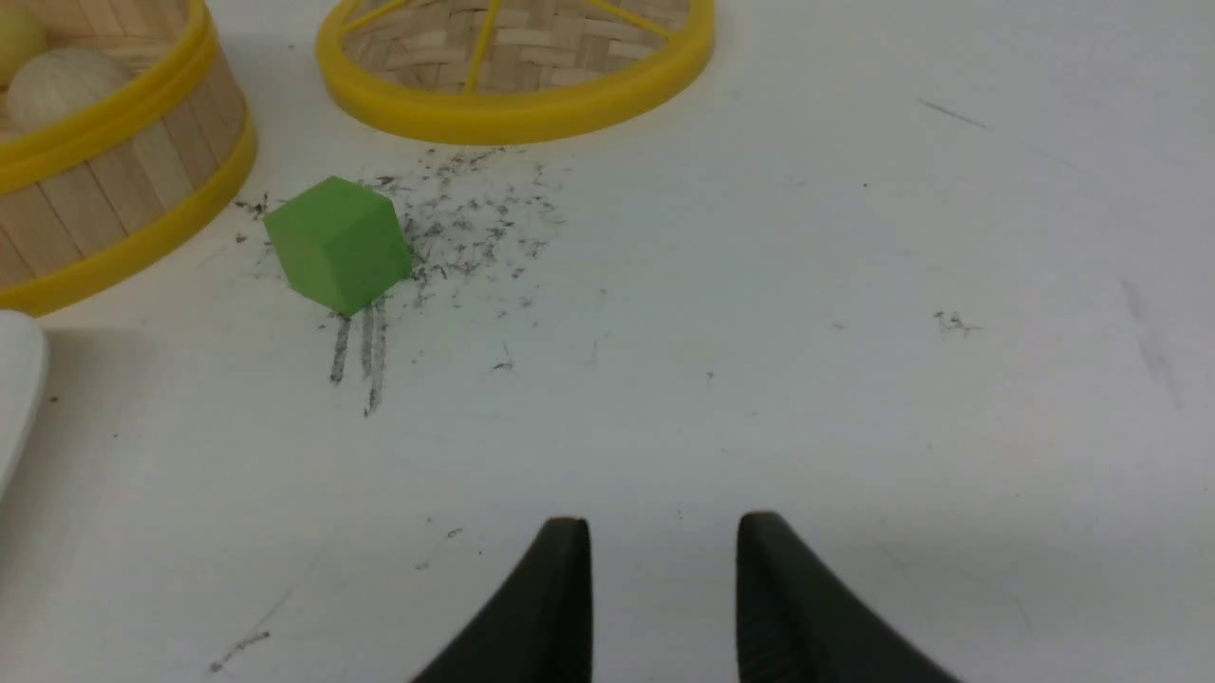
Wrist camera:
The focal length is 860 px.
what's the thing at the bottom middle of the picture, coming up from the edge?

it's a pair of dark, pointed gripper fingers.

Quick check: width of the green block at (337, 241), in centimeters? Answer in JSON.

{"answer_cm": 4.9}

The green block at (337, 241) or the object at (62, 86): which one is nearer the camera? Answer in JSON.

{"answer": "green block"}

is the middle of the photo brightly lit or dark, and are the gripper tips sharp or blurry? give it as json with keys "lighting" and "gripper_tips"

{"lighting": "bright", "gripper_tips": "blurry"}

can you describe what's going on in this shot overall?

a gripper is held over a scuffed white surface that's mostly empty. a green block sits toward the upper left, near two woven-looking baskets with yellow rims, one of which has some pale rounded things in it. part of a smooth white object also pokes in at the left edge.

